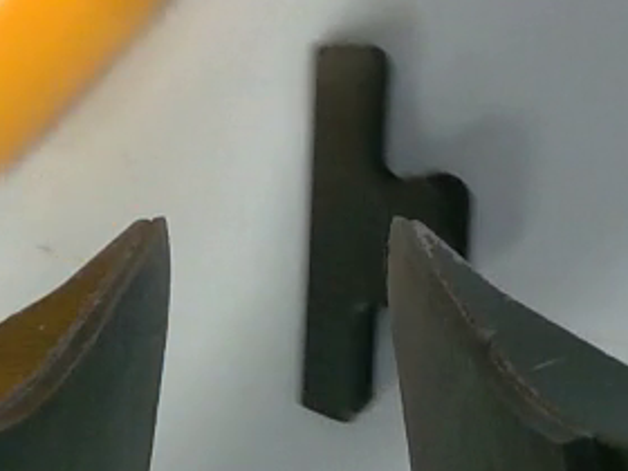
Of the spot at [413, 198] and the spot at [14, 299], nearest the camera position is the spot at [413, 198].
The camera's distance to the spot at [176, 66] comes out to 24.9 cm.
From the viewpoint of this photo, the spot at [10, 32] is 20.6 cm away.
